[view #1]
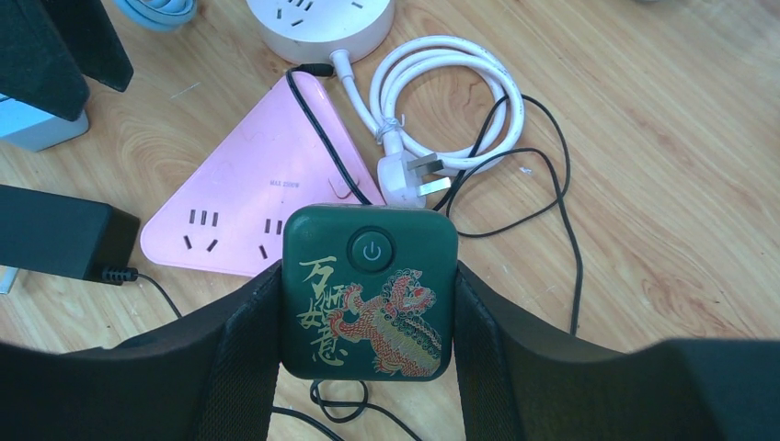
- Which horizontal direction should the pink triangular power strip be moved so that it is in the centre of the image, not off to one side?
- Right.
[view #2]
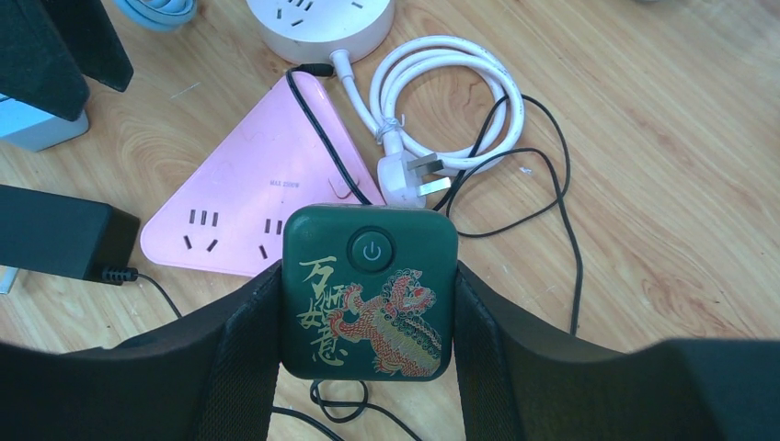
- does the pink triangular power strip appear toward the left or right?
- Left.
